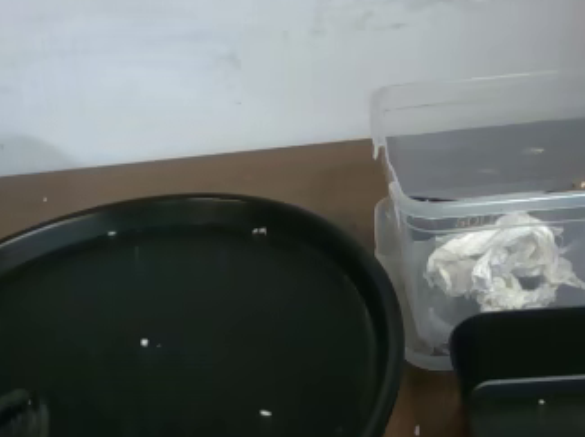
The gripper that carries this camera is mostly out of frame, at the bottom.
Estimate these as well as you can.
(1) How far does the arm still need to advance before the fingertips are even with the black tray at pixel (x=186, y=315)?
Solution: Around 0.251 metres to go.
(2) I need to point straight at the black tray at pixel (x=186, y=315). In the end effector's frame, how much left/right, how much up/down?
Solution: The sideways and vertical offset from the gripper's axis to the black tray at pixel (x=186, y=315) is 0.092 metres to the left and 0.154 metres down.
